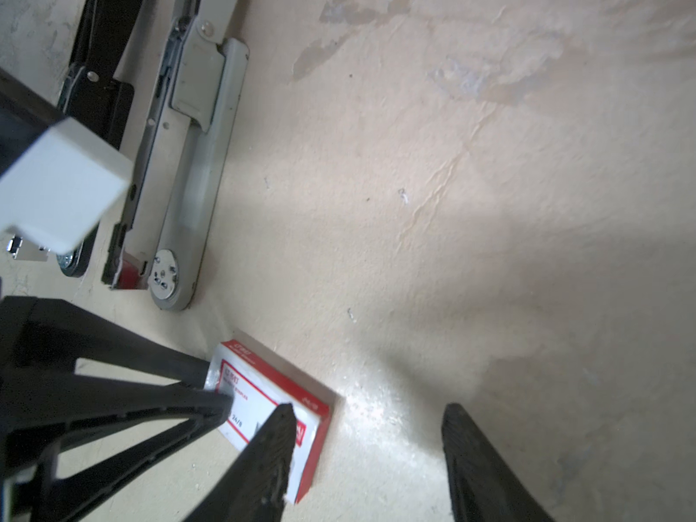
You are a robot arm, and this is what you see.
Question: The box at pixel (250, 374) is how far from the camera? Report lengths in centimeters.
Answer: Depth: 14.3 centimetres.

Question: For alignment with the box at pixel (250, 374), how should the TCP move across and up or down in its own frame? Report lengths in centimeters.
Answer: You'd move 5.6 centimetres to the left and 2.5 centimetres down.

